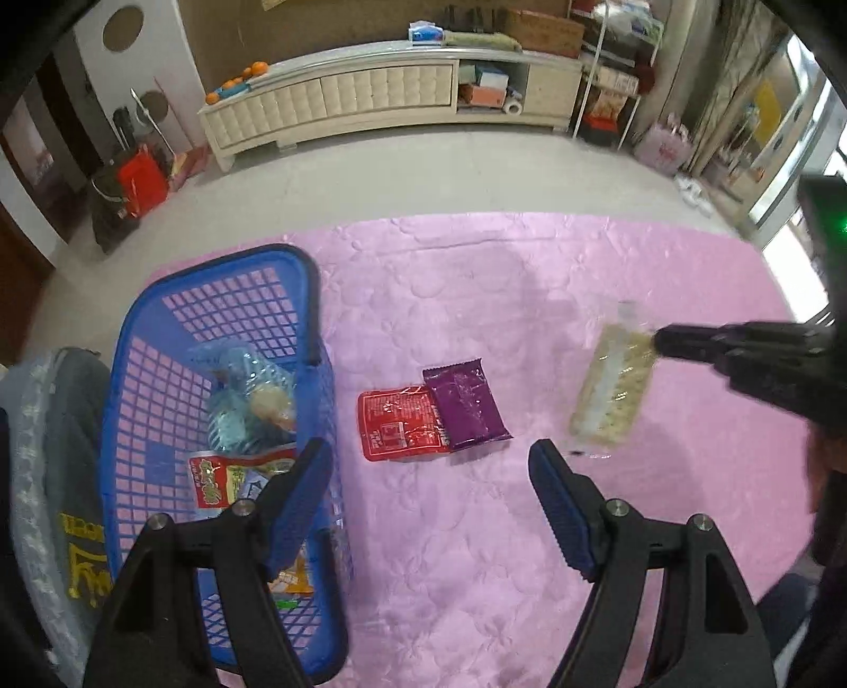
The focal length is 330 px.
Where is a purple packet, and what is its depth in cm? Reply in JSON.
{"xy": [460, 388], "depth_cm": 26.6}
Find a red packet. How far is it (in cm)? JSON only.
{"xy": [398, 421], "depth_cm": 26.1}
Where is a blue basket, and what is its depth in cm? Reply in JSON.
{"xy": [260, 295], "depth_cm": 20.2}
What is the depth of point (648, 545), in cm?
5.3
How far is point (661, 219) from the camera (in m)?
1.009
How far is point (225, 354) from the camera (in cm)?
22.1
